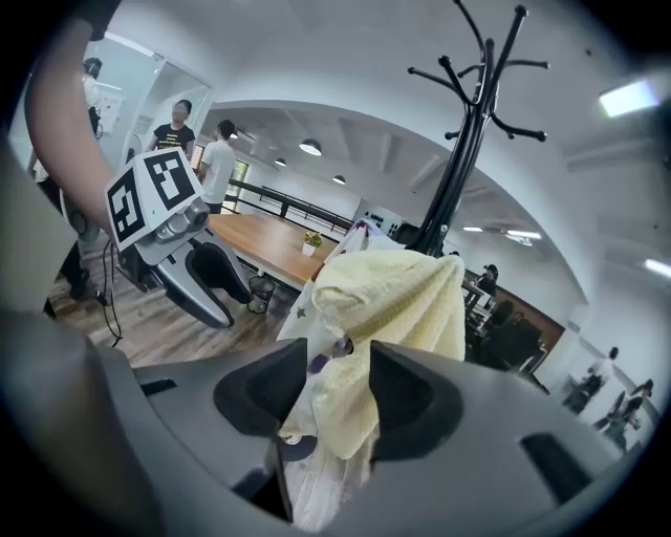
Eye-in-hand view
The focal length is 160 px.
estimated depth of pixel (257, 258):
65 cm
deeper of pixel (267, 300) and the yellow garment seen at (404, 300):
pixel (267, 300)
depth reading for pixel (317, 136):
440 cm
measured depth of pixel (312, 254):
94 cm
